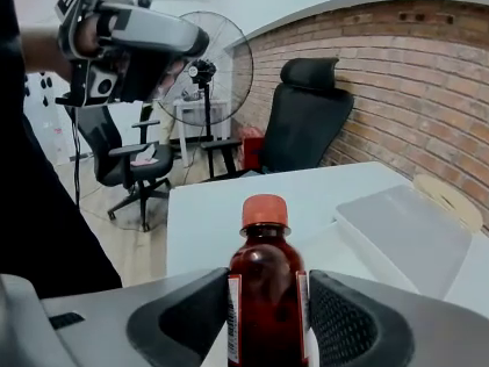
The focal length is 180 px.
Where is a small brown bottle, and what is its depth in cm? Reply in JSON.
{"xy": [267, 303], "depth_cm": 9.6}
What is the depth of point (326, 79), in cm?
69.8
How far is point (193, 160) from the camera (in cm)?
220.5
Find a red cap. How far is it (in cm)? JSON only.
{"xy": [264, 210], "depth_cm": 11.6}
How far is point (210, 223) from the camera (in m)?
0.335
